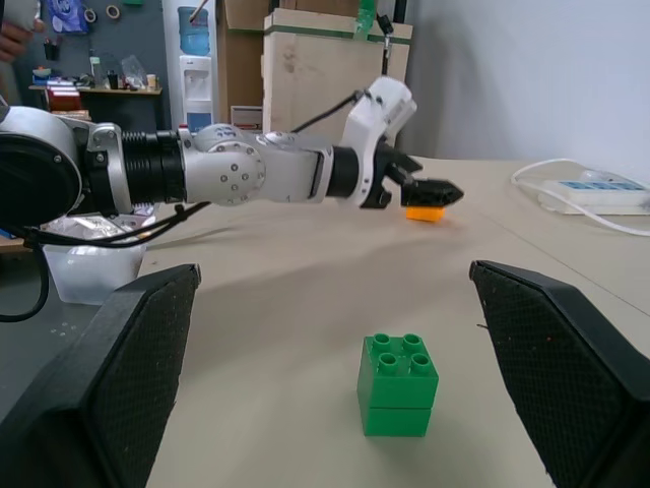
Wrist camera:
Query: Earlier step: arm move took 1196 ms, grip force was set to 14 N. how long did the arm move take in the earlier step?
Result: 1196 ms
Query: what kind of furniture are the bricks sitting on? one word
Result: Table
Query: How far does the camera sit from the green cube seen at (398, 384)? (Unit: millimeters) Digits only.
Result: 185
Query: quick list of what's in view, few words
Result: Robot arm, gripper jaws, toy bricks, power strip, water dispenser, boxes
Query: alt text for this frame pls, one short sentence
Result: A robot arm reaches over a table toward an orange block, with green toy bricks in front of the camera's gripper.
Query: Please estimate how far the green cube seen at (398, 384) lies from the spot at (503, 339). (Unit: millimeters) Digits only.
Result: 105
